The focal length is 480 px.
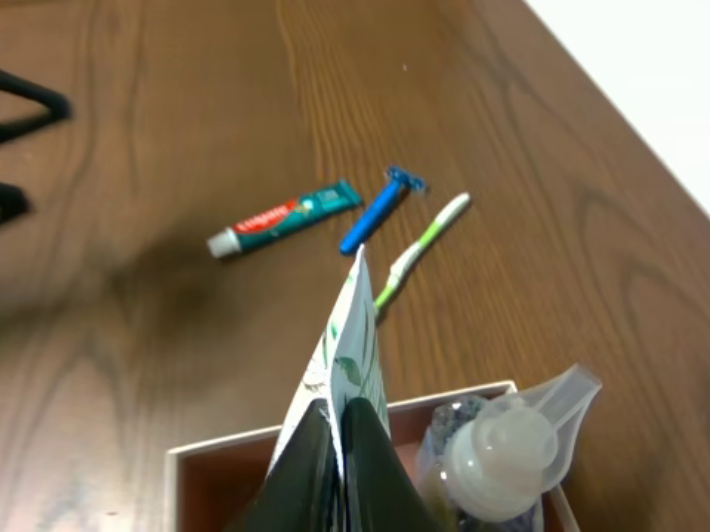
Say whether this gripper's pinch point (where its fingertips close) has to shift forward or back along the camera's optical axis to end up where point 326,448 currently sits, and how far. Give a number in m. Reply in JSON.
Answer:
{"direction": "back", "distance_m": 0.018}

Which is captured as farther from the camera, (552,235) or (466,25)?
(466,25)

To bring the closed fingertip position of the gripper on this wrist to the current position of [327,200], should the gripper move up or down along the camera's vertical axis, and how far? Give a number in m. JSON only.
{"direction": "up", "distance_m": 0.096}

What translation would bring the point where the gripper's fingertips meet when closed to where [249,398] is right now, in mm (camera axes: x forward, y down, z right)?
(259, 64, -75)

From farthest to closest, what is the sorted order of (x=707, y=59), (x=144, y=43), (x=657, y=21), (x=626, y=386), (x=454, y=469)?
(x=144, y=43) > (x=657, y=21) > (x=707, y=59) > (x=626, y=386) > (x=454, y=469)

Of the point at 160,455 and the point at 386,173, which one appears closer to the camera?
the point at 160,455

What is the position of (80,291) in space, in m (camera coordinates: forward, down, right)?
(0.403, 0.022, -0.237)

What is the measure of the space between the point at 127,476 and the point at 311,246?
229 mm

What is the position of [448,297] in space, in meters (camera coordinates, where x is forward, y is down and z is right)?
(0.406, 0.027, 0.078)

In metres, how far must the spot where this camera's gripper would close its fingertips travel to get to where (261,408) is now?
0.273

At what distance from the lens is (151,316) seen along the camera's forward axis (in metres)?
0.390

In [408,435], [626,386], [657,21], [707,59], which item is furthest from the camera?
[657,21]

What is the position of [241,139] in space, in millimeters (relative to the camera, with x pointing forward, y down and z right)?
(514, -137, -123)

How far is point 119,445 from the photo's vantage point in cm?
33.3

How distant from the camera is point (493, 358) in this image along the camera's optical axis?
14.79 inches

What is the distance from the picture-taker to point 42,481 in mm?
318

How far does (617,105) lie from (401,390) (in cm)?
42.6

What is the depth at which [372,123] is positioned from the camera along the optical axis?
0.530 meters

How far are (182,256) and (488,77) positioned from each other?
41.2 cm

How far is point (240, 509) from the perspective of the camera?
0.313 metres

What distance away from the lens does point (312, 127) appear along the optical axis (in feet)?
1.724

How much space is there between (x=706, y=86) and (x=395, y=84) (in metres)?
0.303

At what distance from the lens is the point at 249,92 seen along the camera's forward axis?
561 mm

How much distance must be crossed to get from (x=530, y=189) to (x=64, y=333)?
1.444 feet

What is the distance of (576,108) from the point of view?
1.793ft

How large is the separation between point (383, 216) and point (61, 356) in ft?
0.977

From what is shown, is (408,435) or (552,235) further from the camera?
(552,235)
